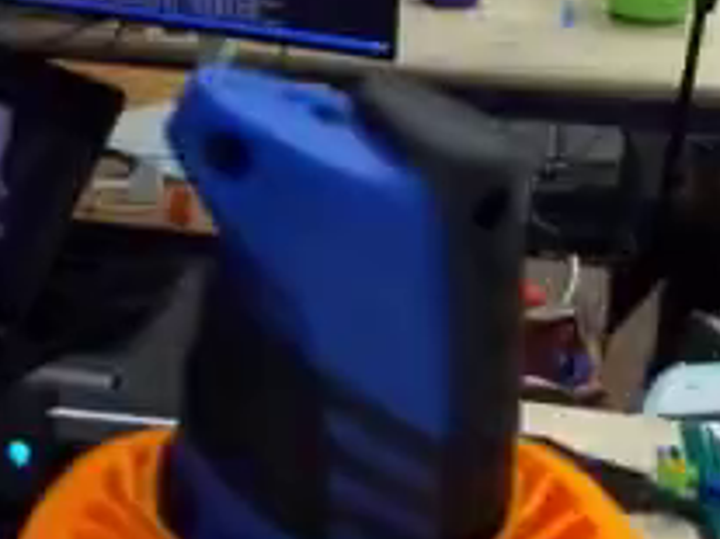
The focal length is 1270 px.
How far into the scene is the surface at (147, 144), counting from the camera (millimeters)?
I'd estimate 1727 millimeters.

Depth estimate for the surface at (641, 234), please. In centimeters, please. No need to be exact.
The camera is 258 centimeters from the surface at (641, 234).

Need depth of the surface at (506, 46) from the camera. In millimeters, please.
Depth: 2447 millimeters.

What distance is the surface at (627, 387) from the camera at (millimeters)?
The camera is 1139 millimeters from the surface at (627, 387).

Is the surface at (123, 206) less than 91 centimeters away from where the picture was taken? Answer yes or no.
no

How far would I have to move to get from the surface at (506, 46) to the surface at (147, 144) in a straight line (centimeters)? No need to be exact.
94 centimeters or so.

